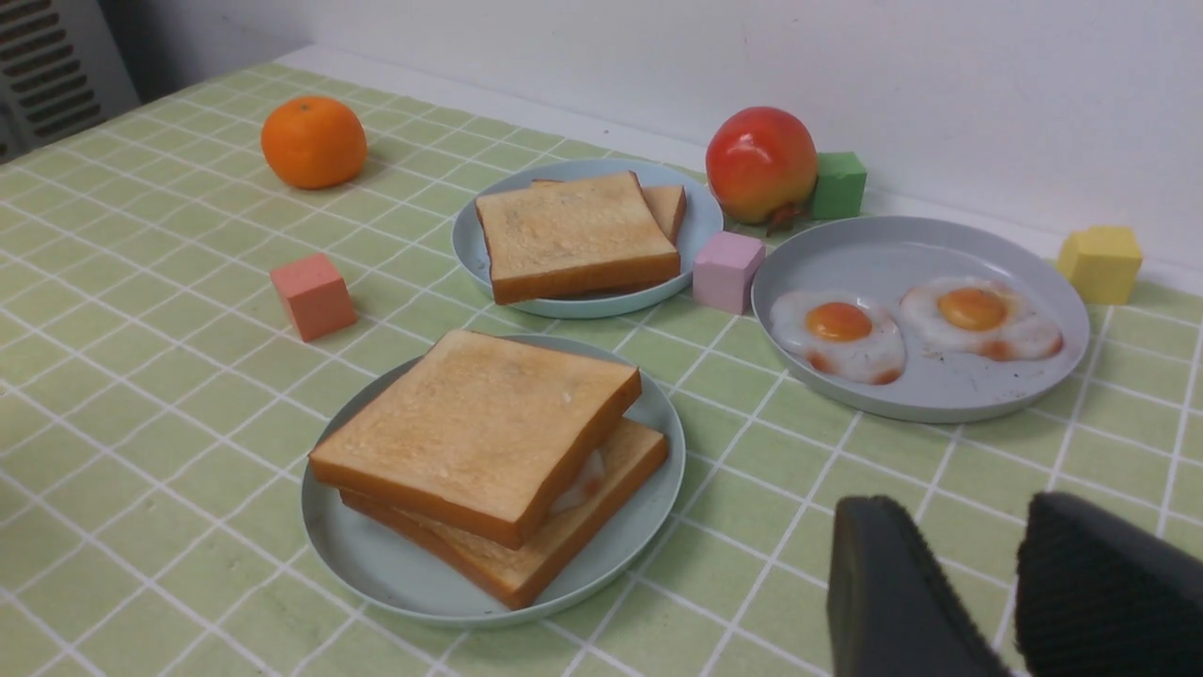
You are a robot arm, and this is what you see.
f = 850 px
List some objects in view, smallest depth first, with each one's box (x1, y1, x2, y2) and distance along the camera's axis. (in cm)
fried egg: [550, 450, 605, 515]; 40.0 cm
toasted bread slice: [309, 330, 642, 548]; 40.2 cm
gray plate: [301, 335, 685, 627]; 40.2 cm
toasted bread slice: [341, 418, 668, 609]; 42.4 cm
fried egg: [769, 291, 906, 385]; 50.2 cm
fried egg: [900, 277, 1063, 361]; 50.6 cm
yellow cube: [1056, 226, 1143, 305]; 51.2 cm
pink cube: [692, 231, 766, 315]; 52.0 cm
red cube: [270, 253, 357, 342]; 52.7 cm
toasted bread slice: [476, 171, 680, 305]; 55.4 cm
red apple: [706, 106, 818, 233]; 56.6 cm
gray plate: [752, 216, 1090, 423]; 57.2 cm
green cube: [810, 152, 867, 220]; 60.4 cm
toasted bread slice: [531, 179, 687, 245]; 60.4 cm
gray plate: [452, 159, 724, 319]; 61.0 cm
orange fruit: [260, 96, 367, 190]; 66.2 cm

